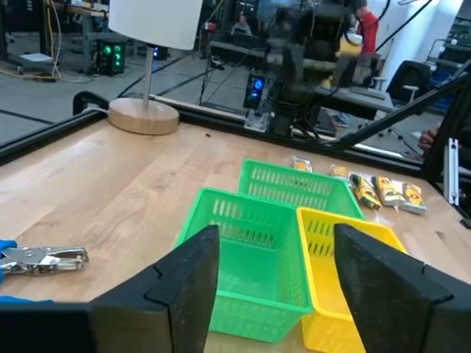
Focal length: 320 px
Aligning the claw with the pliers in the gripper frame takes 208 millimetres to the left and 97 millimetres down.
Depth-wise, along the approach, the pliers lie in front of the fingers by 126 millimetres.
